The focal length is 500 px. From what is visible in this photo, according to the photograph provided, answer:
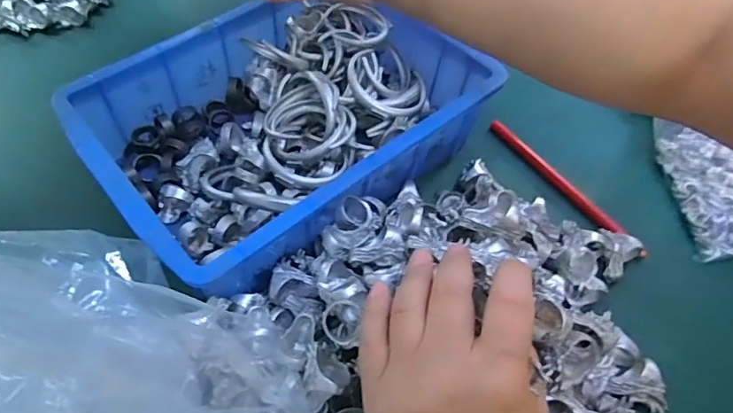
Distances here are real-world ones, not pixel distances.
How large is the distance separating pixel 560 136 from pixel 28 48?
1.792 feet

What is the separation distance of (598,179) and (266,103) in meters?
0.306

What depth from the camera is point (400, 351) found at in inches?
9.09

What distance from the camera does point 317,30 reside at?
443 mm

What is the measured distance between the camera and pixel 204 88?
44.1 centimetres

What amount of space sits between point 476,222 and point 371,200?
8.3cm

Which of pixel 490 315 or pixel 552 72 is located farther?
pixel 552 72

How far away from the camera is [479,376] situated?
218 millimetres

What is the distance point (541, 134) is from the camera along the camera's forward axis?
1.610 ft

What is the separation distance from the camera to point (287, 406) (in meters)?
0.290

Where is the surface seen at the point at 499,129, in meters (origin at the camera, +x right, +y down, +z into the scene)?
(0.123, -0.071, 0.480)

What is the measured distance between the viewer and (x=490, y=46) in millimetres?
327

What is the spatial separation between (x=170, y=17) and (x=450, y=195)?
40.2 cm

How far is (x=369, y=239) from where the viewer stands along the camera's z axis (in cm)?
34.0

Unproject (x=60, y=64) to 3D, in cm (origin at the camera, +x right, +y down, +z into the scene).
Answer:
(-31.7, -14.7, 49.5)

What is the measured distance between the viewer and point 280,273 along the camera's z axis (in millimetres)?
335

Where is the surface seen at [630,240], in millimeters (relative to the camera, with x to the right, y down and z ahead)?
(201, 27, 398)

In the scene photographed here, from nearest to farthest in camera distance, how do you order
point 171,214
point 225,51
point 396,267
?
point 396,267, point 171,214, point 225,51

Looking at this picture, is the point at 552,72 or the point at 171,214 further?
the point at 171,214

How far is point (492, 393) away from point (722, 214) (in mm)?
324

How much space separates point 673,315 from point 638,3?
243mm

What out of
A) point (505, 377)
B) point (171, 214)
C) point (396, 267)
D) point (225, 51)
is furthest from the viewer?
point (225, 51)

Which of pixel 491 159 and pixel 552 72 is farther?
pixel 491 159
